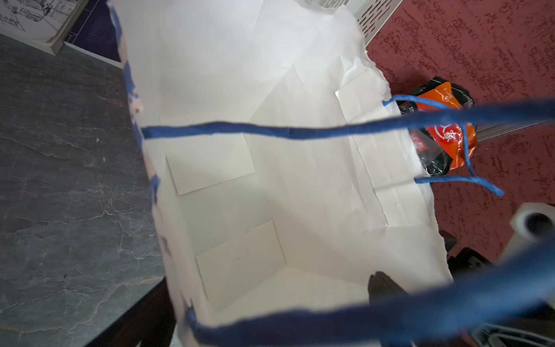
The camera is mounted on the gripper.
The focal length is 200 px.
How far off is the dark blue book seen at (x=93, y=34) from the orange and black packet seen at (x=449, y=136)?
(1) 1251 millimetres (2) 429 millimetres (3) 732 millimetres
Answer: (3)
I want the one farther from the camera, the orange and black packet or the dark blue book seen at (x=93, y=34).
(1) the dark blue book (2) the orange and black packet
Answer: (2)
